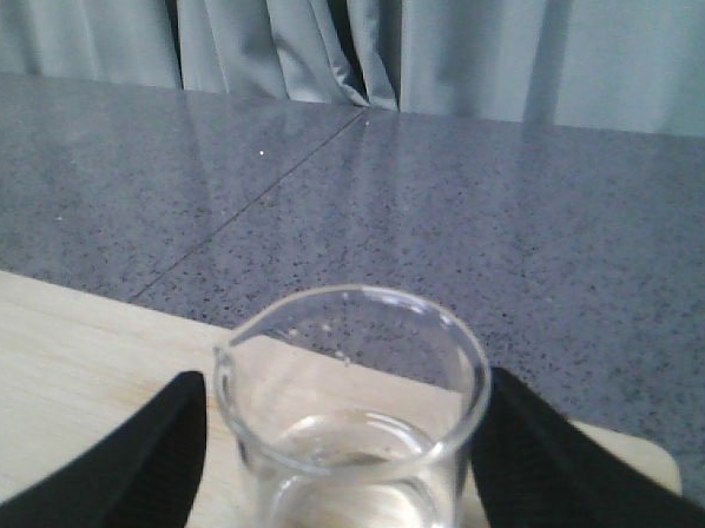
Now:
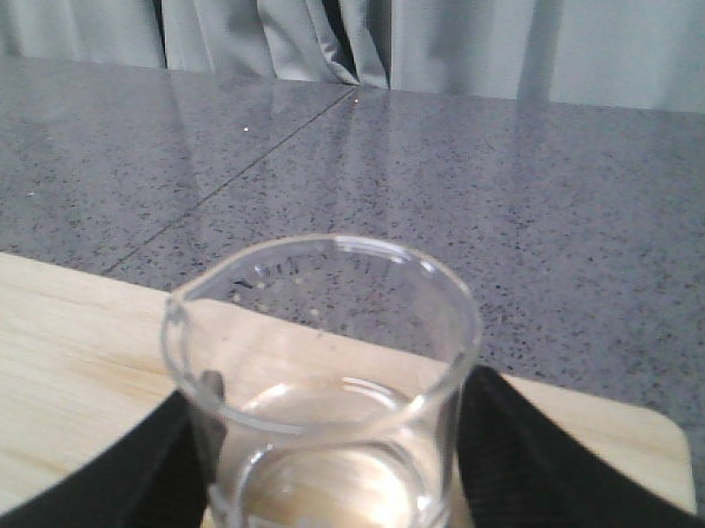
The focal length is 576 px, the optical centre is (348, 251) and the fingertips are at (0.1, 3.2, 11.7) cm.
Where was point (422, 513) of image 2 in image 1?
out of view
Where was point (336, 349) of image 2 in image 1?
[359, 381]
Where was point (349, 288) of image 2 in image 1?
[373, 331]
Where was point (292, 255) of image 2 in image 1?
[324, 303]
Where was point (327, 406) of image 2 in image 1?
[351, 436]
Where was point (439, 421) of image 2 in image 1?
[454, 460]
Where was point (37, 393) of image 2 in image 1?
[80, 419]
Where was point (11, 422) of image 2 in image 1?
[58, 447]
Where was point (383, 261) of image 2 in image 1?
[404, 310]
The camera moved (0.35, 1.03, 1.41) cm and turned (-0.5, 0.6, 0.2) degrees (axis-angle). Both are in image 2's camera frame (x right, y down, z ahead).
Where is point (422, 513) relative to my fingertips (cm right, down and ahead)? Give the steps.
Same point in image 1: out of view, so can't triangulate
Estimated depth ≈ 11.7 cm
Right of the camera = (x - centre x) * depth / focal length = (422 - 348) * 11.7 / 576 = 1.5 cm
Down from the camera = (y - centre y) * depth / focal length = (513 - 251) * 11.7 / 576 = 5.3 cm
From the fingertips = (right, down, depth) - fingertips = (1.5, 5.3, 11.7) - (0.1, 3.2, 11.7) = (1.4, 2.1, 0.0) cm
Between the fingers? no
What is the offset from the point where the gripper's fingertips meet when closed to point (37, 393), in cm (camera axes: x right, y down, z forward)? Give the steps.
Same point in image 1: (80, 419)
Lens distortion: small
Without the rotation = (80, 419) rotated by (0.5, -0.6, -0.2) degrees = (74, 415)
Parallax in x = 74 - 37 = 37 px
Pixels from centre = 74 - 348 = -274 px
Depth = (focal length * move right - pixels from centre * move ahead) / parallax = (576 * 0.35 - (-274) * 1.41) / 37 = (201.6 - (-386.34)) / 37 = 587.94 / 37 = 15.9 cm
Right of the camera = (x - centre x) * depth / focal length = (37 - 348) * 15.9 / 576 = -8.6 cm
Down from the camera = (y - centre y) * depth / focal length = (393 - 251) * 15.9 / 576 = 3.9 cm
From the fingertips = (right, down, depth) - fingertips = (-8.6, 3.9, 15.9) - (0.1, 3.2, 11.7) = (-8.7, 0.7, 4.2) cm
Between the fingers? no
